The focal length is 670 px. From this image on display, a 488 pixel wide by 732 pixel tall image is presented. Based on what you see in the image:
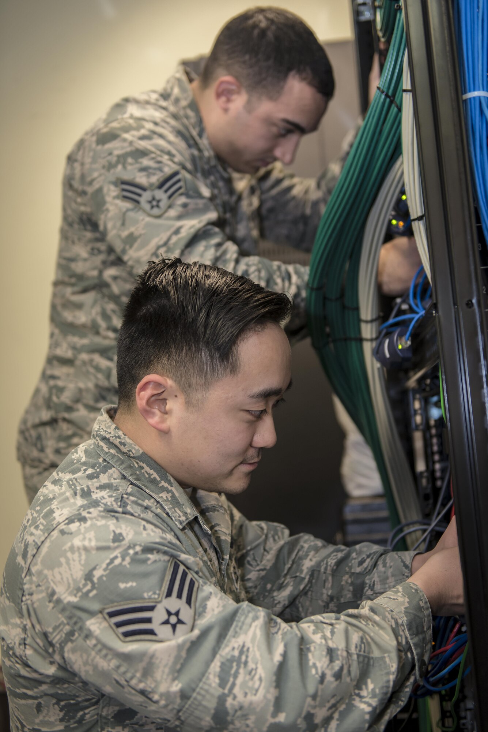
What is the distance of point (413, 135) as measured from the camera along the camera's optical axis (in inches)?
41.0

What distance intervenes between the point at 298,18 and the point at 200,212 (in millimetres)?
670

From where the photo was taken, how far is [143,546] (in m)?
0.84

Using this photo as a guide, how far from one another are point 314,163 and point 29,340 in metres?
1.35

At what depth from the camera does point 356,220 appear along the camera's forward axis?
1446 millimetres

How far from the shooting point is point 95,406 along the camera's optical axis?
1759mm

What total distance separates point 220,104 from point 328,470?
1.38 m

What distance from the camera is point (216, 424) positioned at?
1016 millimetres

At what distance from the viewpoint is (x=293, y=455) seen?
2514mm

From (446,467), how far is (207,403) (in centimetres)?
69

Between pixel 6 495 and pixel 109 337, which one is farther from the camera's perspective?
pixel 6 495

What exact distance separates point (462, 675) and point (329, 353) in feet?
2.75

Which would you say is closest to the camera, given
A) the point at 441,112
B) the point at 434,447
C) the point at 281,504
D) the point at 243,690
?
the point at 243,690

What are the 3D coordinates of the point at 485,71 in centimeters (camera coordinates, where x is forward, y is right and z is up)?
(94, 34, 41)

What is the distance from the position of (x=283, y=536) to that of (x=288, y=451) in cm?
117

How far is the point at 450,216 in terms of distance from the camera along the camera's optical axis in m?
0.90

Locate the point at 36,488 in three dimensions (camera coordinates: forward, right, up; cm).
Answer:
(182, -56, -33)

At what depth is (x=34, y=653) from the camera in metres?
0.89

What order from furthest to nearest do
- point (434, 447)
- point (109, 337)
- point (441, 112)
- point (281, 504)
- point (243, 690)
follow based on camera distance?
point (281, 504) > point (109, 337) > point (434, 447) > point (441, 112) > point (243, 690)

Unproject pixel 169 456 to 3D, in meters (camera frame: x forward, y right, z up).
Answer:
(1.04, -0.12, -0.14)

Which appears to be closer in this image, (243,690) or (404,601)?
(243,690)

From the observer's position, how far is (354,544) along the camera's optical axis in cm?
210
